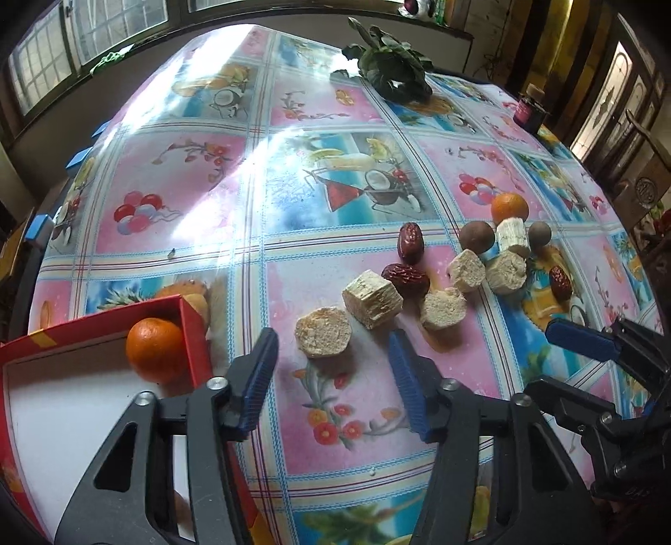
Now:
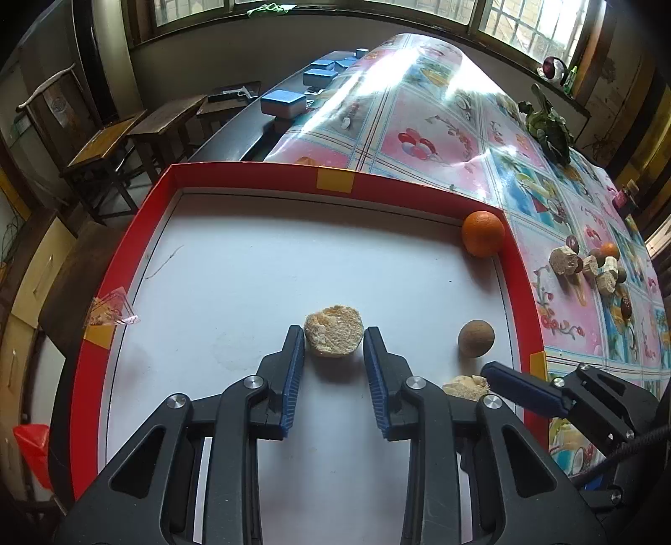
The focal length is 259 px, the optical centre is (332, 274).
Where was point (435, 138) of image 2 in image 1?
[164, 182]
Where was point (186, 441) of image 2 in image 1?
on the gripper
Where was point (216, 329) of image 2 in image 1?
out of view
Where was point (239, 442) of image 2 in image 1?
on the gripper
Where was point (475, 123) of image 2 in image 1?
[248, 113]
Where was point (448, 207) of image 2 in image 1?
[122, 323]
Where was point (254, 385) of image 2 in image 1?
on the gripper
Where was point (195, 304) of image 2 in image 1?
out of view
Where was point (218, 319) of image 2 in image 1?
out of view
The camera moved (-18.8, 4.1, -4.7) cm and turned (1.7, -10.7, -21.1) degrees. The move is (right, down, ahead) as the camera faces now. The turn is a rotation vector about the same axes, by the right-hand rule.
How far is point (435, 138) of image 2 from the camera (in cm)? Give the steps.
Same point in image 1: (164, 182)
Lens distortion: too large to triangulate
Estimated depth ≈ 24.5 cm
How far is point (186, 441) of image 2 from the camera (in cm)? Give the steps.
Same point in image 1: it moves with the camera, so can't triangulate
Estimated depth ≈ 5.5 cm
